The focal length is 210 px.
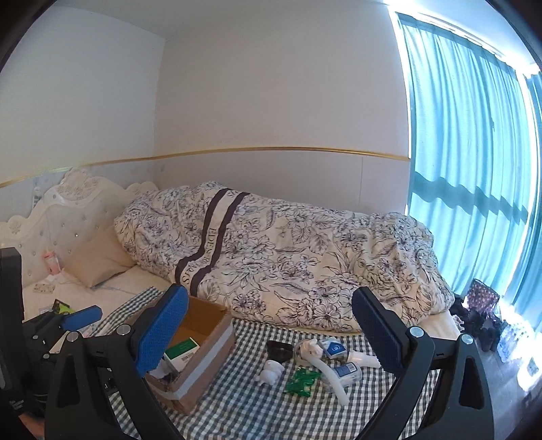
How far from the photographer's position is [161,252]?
2.622 feet

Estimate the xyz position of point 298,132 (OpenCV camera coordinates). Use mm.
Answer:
(183, -614, 1255)

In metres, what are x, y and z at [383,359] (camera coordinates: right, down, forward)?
(0.051, 0.060, 0.070)

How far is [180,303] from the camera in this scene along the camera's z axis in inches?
4.04

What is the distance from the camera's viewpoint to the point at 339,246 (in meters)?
0.80

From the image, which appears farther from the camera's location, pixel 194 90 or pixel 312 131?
pixel 194 90

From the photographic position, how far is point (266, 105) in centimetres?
126.7

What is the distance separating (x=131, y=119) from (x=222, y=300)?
170.9 centimetres

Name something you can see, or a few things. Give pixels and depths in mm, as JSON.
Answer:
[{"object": "white figurine", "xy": [271, 371], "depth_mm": 427}, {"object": "checked cloth", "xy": [244, 399], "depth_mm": 364}, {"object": "white tube", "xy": [325, 371], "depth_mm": 386}, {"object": "open cardboard box", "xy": [217, 335], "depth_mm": 426}, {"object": "green-and-white carton", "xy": [181, 350], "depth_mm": 411}, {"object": "green packet", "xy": [303, 381], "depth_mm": 400}]

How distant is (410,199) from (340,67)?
3.305ft

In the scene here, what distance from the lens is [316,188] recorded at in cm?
130.6

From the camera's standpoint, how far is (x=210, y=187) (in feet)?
3.58

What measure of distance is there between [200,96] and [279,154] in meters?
0.86

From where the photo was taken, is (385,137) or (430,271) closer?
(430,271)

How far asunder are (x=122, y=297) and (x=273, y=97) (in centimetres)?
145.9

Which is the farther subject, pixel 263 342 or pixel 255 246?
pixel 255 246

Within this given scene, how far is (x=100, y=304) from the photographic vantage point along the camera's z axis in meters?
0.60

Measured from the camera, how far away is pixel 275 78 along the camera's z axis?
1.19m
